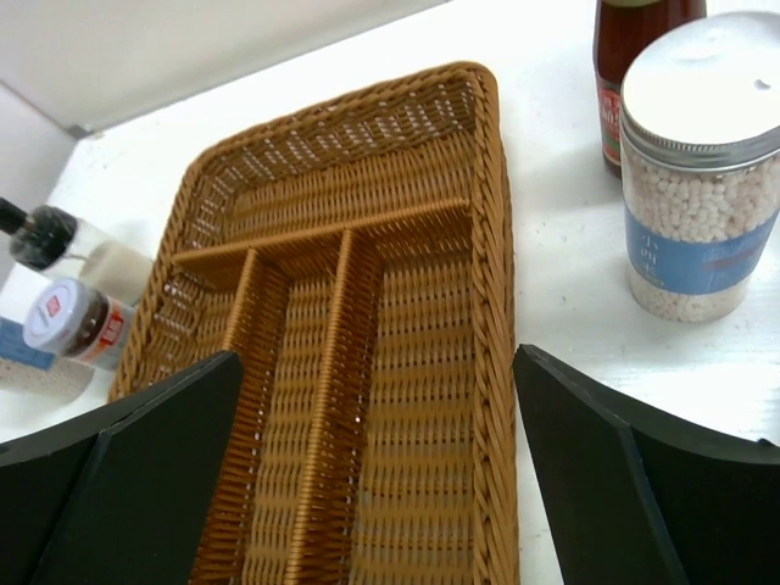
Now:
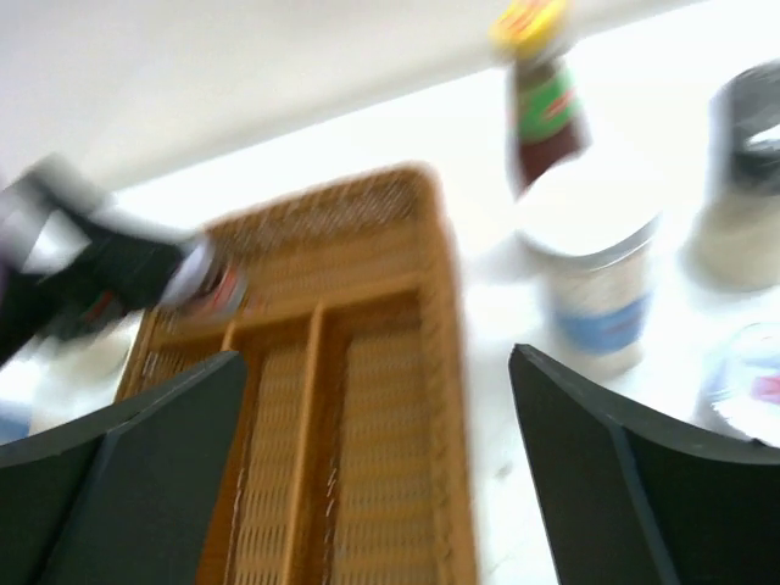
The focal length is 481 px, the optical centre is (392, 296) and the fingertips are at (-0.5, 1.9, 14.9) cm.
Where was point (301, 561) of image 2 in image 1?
[321, 503]
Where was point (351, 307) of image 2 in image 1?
[385, 230]
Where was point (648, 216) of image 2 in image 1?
out of view
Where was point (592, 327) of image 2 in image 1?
[689, 258]
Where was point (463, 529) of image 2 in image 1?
[507, 488]
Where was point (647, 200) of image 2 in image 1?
out of view
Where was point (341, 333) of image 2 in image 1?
[374, 258]
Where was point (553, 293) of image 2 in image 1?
[638, 213]
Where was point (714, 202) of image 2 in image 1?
out of view
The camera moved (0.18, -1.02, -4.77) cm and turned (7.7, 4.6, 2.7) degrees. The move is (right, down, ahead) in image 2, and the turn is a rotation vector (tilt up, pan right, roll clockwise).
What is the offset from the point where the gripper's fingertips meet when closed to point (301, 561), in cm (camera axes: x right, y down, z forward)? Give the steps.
Same point in image 1: (321, 503)
Lens distortion: small
Corrected for the turn = (321, 503) rotated by (-7.7, -4.6, -2.7) degrees = (287, 593)
Parallax in y = 593 - 561 = 32 px
Pixels from centre = 593 - 296 = 297 px
Depth = (focal length * move down - pixels from centre * move ahead) / parallax = (481 * (-1.02) - 297 * (-4.77)) / 32 = (-490.62 - (-1416.69)) / 32 = 926.07 / 32 = 28.9 cm
Right of the camera = (x - centre x) * depth / focal length = (301 - 392) * 28.9 / 481 = -5.5 cm
Down from the camera = (y - centre y) * depth / focal length = (561 - 296) * 28.9 / 481 = 15.9 cm
Offset = (right, down, depth) - fingertips = (-5.5, 15.9, 28.9) - (-0.5, 1.9, 14.9) = (-5.0, 14.0, 14.0) cm
Between the fingers? no
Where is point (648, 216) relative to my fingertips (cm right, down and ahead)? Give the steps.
Same point in image 1: out of view, so can't triangulate
Depth ~ 21.0 cm
Right of the camera = (x - centre x) * depth / focal length = (648 - 392) * 21.0 / 481 = 11.2 cm
Down from the camera = (y - centre y) * depth / focal length = (216 - 296) * 21.0 / 481 = -3.5 cm
Offset = (right, down, depth) - fingertips = (11.2, -3.5, 21.0) - (-0.5, 1.9, 14.9) = (11.7, -5.4, 6.1) cm
Between the fingers? no
